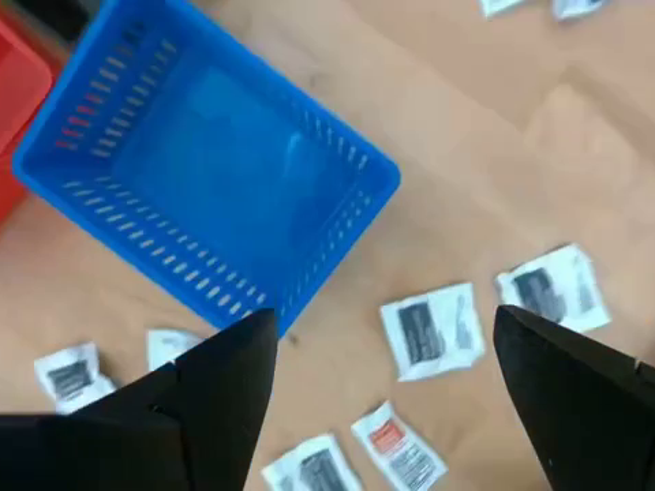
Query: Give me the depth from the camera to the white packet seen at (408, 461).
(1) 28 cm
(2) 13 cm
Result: (1)
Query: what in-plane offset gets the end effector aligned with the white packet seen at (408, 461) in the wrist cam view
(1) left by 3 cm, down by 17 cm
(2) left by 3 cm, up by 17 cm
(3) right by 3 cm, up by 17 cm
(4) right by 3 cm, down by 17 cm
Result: (4)
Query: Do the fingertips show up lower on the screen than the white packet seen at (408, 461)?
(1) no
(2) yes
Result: (1)
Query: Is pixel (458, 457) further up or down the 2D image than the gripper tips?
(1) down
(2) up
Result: (1)
